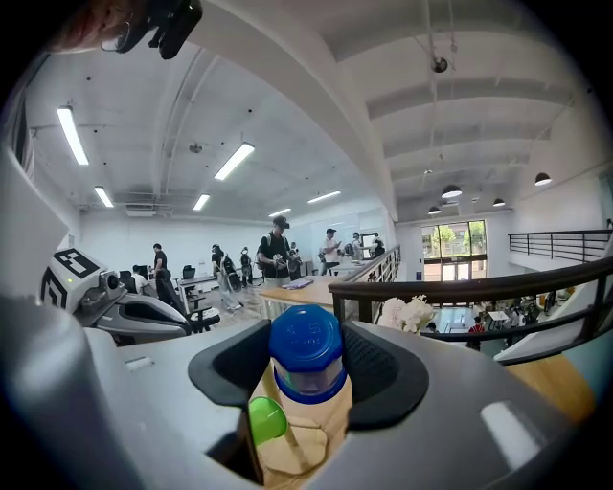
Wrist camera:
1. Need depth of the surface at (215,264) from the camera. [feet] A rough figure will do. Number only.
10
2. Looking at this photo, what's the depth of the surface at (215,160) in feet? A rough figure will do. Number only.
10
3. So which is further, the surface at (292,186) or the surface at (228,127)?
surface at (292,186)
